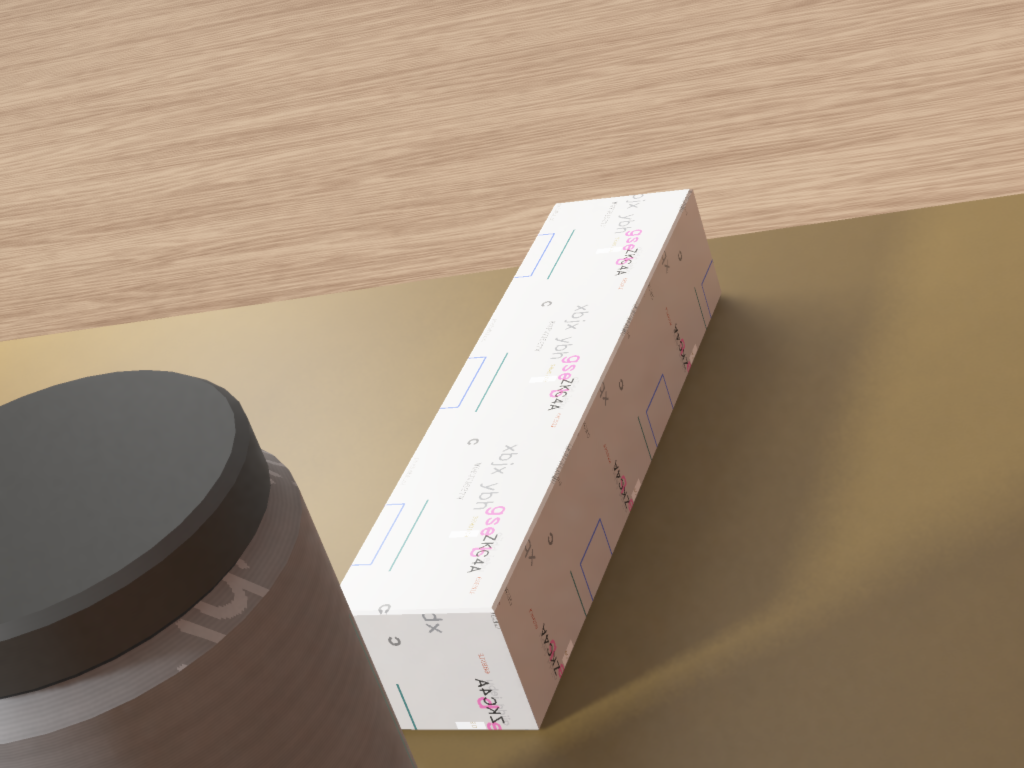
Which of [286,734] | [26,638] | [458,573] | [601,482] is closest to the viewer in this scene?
[26,638]

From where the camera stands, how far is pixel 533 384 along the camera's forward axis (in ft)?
1.873

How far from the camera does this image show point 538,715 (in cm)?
51.0

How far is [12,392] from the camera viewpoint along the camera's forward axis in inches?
29.58

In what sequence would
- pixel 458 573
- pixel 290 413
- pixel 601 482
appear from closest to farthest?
pixel 458 573
pixel 601 482
pixel 290 413

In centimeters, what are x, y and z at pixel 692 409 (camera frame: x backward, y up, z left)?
(-61.1, -0.8, -5.3)

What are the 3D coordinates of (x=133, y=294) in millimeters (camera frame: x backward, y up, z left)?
(-2370, 102, 433)

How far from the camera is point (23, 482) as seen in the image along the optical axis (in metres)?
0.381

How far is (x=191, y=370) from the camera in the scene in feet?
2.378

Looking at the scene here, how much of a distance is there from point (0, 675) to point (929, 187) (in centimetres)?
178.0

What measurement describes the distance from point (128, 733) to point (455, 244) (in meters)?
1.897

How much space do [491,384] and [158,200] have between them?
81.19 inches

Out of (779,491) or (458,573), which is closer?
(458,573)

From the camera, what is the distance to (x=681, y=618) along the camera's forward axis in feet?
1.741

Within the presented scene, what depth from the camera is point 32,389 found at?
0.749 metres

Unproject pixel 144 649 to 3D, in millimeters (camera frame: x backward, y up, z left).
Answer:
(-352, -45, 63)

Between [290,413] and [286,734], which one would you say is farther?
[290,413]

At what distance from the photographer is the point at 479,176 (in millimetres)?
2364

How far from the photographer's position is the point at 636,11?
8.664 feet

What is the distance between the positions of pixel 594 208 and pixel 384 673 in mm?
194

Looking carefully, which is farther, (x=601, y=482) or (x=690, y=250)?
(x=690, y=250)

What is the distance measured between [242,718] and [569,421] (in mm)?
203

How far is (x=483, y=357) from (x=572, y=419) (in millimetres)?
51
